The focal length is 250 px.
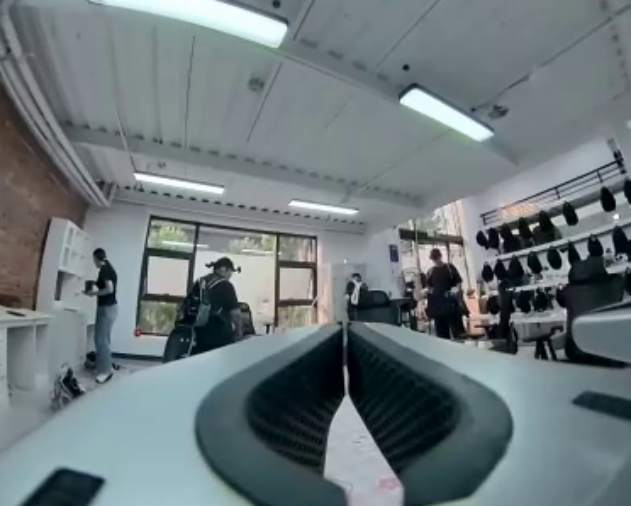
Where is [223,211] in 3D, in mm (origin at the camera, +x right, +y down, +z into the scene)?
(-1869, -791, 5029)

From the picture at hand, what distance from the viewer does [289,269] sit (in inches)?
217.61

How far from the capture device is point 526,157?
114.05 inches

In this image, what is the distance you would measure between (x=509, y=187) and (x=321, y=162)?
5.760 metres

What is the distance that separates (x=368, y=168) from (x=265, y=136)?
5.277 feet

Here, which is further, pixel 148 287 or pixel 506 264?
pixel 148 287

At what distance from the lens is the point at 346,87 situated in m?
2.004

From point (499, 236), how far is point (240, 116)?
3407 millimetres

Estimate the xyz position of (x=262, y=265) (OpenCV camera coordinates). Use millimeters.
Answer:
(-1104, 276, 5375)

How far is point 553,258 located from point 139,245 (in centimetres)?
627.2

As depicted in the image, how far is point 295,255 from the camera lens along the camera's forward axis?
5.614m

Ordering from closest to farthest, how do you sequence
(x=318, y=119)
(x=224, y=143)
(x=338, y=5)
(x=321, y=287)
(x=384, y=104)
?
(x=338, y=5)
(x=384, y=104)
(x=318, y=119)
(x=224, y=143)
(x=321, y=287)

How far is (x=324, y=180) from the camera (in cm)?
388.3

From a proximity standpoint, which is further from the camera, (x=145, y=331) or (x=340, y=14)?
(x=145, y=331)

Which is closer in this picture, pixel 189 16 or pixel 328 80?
pixel 189 16

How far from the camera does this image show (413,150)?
3040 millimetres

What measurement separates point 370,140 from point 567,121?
266.3 centimetres

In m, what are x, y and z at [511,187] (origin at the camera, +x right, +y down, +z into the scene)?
(5.357, -1.596, 5.690)

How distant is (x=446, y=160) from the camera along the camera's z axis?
322.5 cm

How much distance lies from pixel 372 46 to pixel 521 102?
6.044 ft

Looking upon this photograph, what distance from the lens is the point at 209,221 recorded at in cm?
504.5

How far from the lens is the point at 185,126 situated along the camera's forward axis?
2.574 meters

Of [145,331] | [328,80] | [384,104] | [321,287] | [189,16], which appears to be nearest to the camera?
[189,16]
